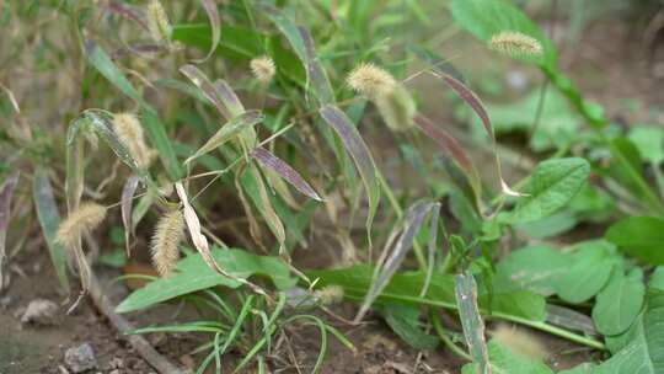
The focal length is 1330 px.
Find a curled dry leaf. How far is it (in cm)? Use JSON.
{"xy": [482, 117], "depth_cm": 69.9}
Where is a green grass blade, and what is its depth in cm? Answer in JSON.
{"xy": [49, 223], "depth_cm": 74.2}
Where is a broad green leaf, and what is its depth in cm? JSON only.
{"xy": [433, 294], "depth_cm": 75.0}
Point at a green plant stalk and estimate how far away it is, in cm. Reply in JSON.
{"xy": [400, 215], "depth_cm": 79.2}
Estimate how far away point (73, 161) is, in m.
0.69
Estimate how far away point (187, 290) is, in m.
0.72
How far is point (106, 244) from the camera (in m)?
0.83
